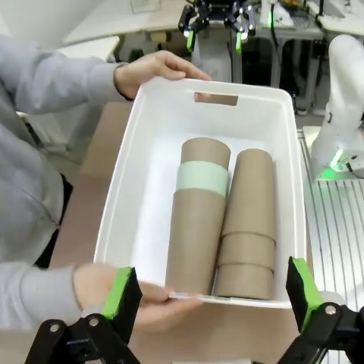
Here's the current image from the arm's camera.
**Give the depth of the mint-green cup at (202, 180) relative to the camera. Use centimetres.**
Approx. 37.2 centimetres

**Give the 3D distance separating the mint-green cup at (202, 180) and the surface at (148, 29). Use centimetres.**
Approx. 158.2 centimetres

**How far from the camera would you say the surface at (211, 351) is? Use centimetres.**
Approx. 44.2 centimetres

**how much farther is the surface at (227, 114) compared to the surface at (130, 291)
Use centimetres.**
Approx. 34.6 centimetres

